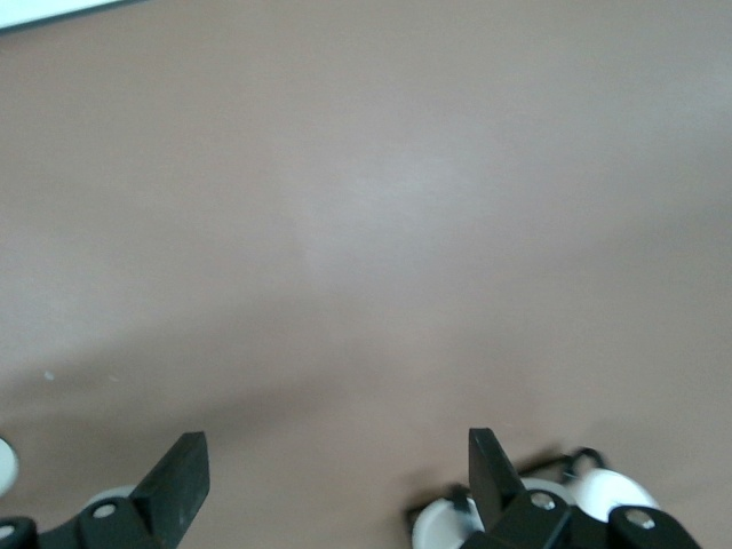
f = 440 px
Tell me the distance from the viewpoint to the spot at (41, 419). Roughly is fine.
50 cm
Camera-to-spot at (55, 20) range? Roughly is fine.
47 cm
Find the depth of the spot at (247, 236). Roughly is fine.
51 cm
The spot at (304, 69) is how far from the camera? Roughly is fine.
50 cm
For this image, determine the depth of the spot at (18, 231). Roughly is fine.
48 cm
